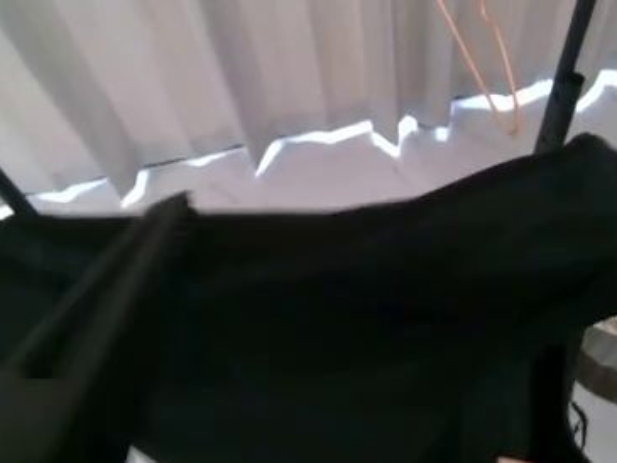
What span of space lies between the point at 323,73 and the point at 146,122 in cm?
50.6

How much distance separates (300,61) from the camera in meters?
1.460

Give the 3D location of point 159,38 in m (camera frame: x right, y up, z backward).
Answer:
(-0.350, 0.460, -1.323)

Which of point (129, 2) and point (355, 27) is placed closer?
point (129, 2)

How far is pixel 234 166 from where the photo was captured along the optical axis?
1.651m

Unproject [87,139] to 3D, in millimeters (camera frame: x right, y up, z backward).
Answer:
(-562, 236, -1441)

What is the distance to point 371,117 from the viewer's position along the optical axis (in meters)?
1.621

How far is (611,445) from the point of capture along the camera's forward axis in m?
1.089

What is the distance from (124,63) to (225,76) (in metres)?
0.246

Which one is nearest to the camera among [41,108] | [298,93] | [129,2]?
[129,2]

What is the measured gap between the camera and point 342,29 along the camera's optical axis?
1.398 metres

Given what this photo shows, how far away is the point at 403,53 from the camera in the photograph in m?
1.452

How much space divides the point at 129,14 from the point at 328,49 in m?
0.494

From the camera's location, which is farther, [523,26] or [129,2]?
[523,26]

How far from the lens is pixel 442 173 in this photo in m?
1.553

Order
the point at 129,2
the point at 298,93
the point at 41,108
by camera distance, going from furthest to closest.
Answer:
the point at 298,93 > the point at 41,108 > the point at 129,2

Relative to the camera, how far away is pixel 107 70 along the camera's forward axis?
1.378 meters

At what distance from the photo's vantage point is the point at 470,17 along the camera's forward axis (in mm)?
1420

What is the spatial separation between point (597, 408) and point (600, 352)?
0.227m

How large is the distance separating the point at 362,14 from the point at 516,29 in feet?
1.485

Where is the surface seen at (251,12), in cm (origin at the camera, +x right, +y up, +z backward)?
(-13.4, 52.2, -131.3)

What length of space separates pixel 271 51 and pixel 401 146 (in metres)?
0.475

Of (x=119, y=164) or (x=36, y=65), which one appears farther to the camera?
(x=119, y=164)
